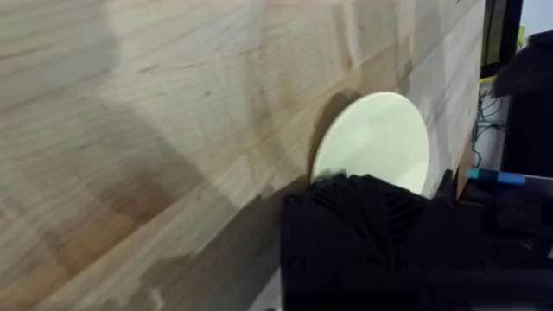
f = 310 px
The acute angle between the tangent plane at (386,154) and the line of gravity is 66°.
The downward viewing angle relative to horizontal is 37°.
